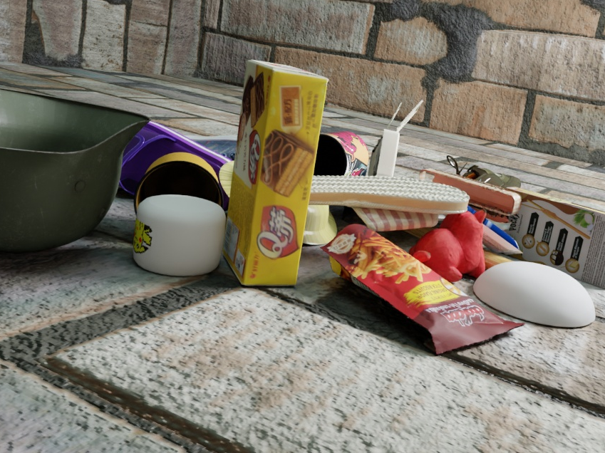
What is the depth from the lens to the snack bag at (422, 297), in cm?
71.4
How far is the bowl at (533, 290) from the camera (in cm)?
80.0
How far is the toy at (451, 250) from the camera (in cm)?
84.2
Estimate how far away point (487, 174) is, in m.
1.105
